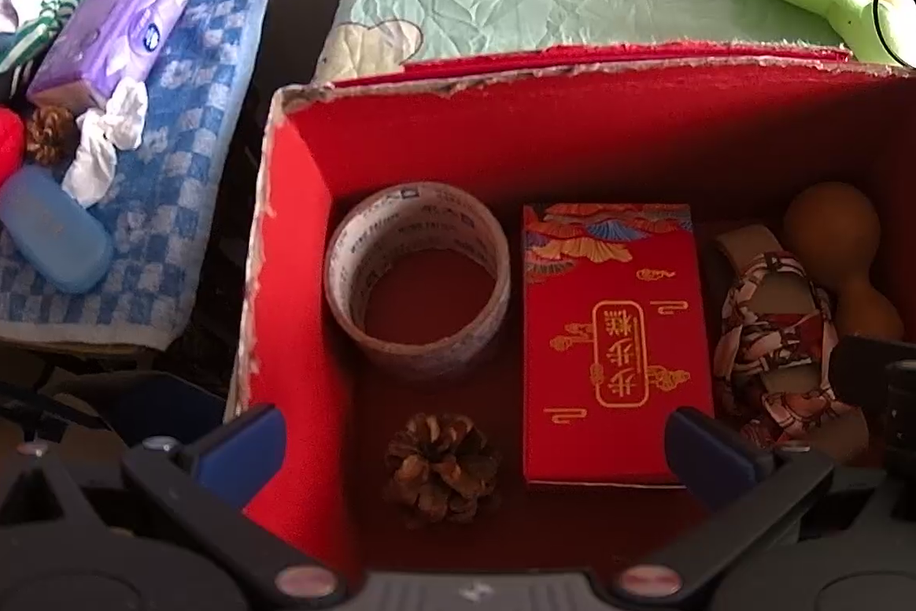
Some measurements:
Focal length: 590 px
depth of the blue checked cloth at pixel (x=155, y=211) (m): 0.368
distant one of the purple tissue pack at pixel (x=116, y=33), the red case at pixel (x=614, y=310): purple tissue pack
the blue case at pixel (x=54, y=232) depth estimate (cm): 34.0
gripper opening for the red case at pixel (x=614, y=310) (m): 0.080
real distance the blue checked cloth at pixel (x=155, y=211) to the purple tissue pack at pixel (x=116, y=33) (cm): 16.4
